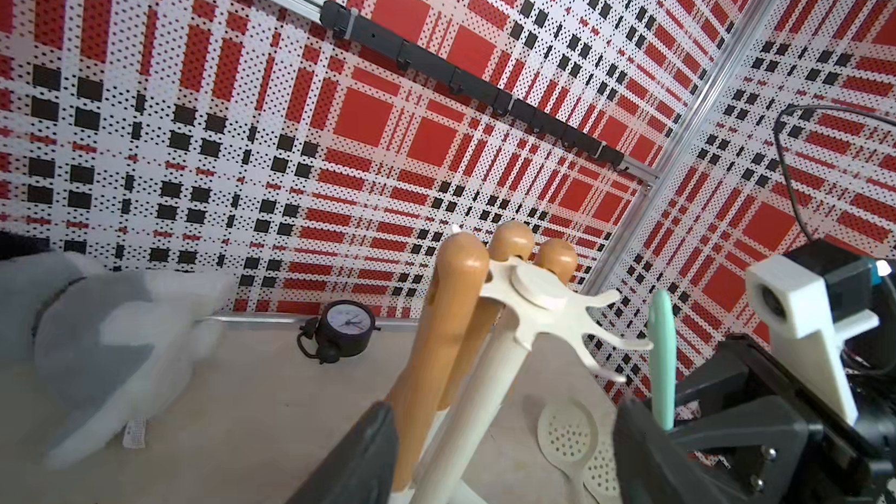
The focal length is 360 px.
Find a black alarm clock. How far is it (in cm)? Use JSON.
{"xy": [341, 331], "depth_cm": 58.0}
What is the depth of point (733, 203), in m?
0.769
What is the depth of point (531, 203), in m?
0.785
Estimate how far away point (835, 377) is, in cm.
19.6
